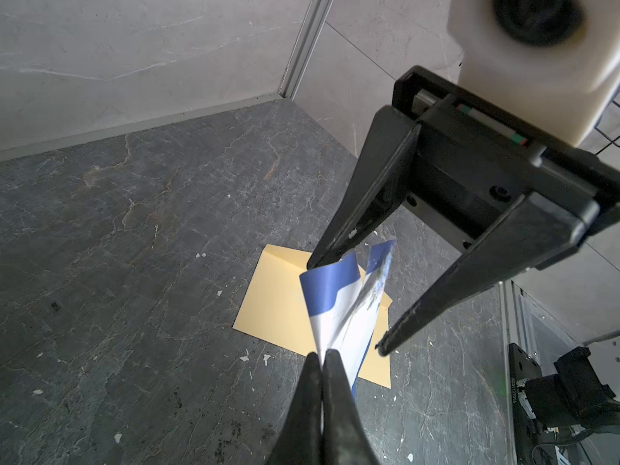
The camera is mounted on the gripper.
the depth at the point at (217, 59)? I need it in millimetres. About 473 mm from the camera.
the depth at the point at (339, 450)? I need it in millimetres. About 58 mm from the camera.
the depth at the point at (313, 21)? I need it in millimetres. About 595 mm from the camera.
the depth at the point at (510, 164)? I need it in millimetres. About 92 mm from the camera.
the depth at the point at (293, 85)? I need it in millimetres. About 698 mm from the camera.
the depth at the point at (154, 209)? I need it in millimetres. About 345 mm from the camera.
